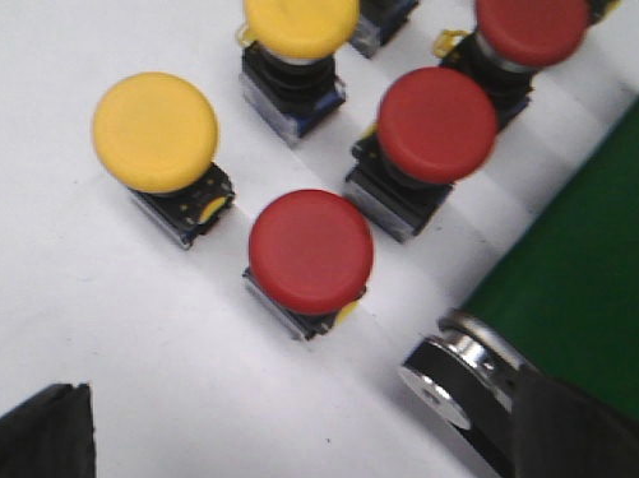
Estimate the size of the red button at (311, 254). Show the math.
Real span ≈ 3.8 cm
Edge pixels: (311, 190), (311, 314)
Apparent span = 314 - 190 = 124 px
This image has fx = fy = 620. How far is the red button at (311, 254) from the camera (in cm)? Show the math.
Depth = focal length · real span / apparent span = 620 · 3.8 / 124 = 19.0 cm
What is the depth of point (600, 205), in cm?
20.1
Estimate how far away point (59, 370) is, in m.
0.25
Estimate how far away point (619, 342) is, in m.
0.19
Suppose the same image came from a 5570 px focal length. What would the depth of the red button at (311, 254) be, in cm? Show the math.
Depth = focal length · real span / apparent span = 5570 · 3.8 / 124 = 170.7 cm
